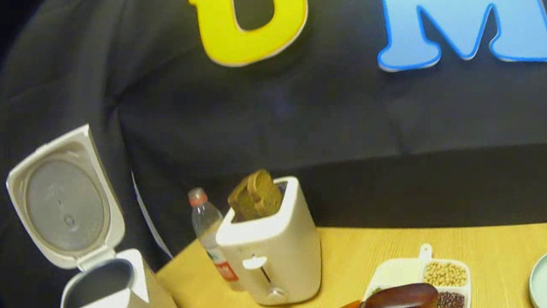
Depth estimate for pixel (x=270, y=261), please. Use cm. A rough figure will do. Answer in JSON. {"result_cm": 36}
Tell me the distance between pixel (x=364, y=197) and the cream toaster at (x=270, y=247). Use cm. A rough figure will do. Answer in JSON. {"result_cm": 24}
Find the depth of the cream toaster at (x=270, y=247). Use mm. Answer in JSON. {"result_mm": 362}
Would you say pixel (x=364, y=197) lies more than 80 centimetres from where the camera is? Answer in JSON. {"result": false}
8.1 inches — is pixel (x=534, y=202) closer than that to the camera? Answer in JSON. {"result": false}
